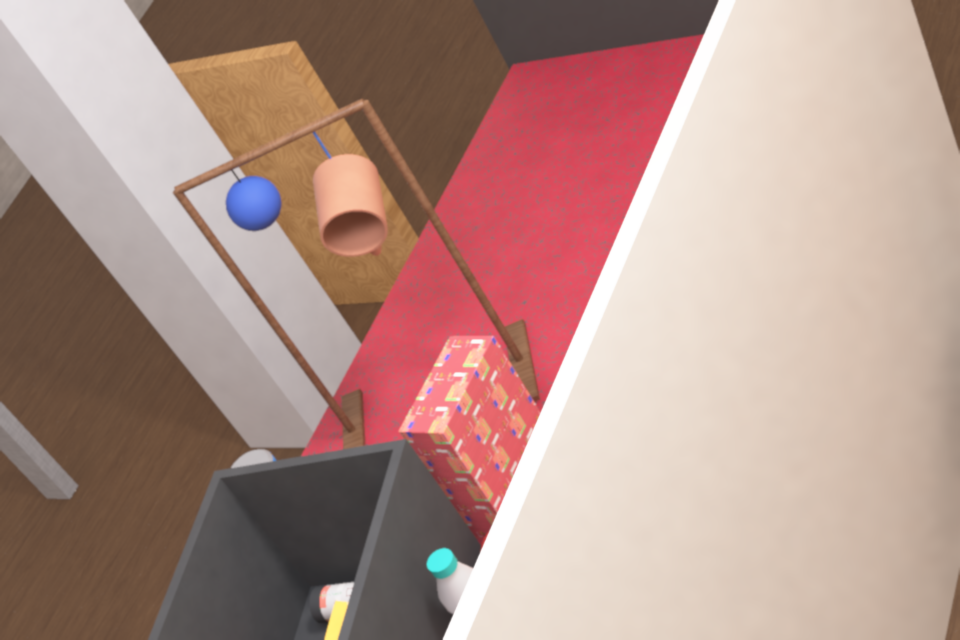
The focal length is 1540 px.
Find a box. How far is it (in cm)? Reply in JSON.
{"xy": [472, 427], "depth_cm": 176.1}
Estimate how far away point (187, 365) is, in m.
3.203
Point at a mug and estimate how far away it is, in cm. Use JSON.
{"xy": [350, 194], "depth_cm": 178.8}
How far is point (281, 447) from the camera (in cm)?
332.2
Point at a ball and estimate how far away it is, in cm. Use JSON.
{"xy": [253, 203], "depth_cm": 182.8}
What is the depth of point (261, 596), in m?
1.831
